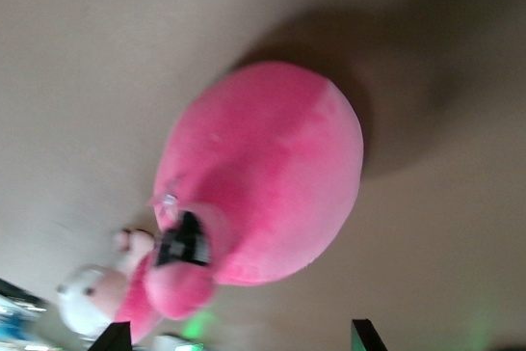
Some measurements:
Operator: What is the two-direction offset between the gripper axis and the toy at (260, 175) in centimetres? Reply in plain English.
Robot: 1 cm to the right and 6 cm up, then it's aligned.
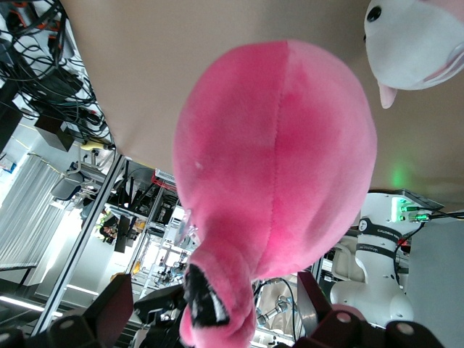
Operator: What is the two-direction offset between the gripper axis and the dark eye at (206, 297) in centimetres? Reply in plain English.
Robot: 1 cm to the left and 4 cm down, then it's aligned.
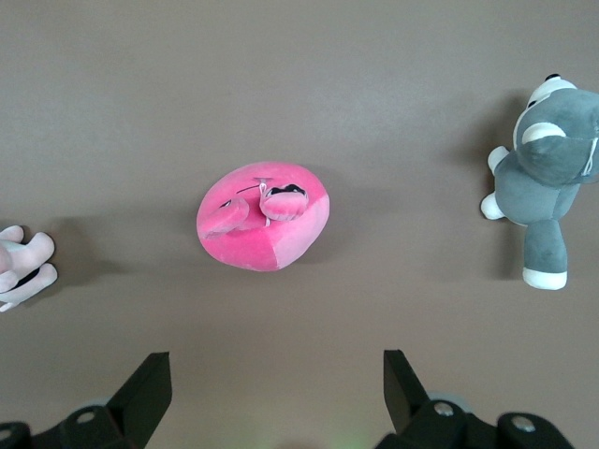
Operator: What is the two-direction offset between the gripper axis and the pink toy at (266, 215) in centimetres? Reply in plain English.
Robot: 3 cm to the left and 4 cm up, then it's aligned.
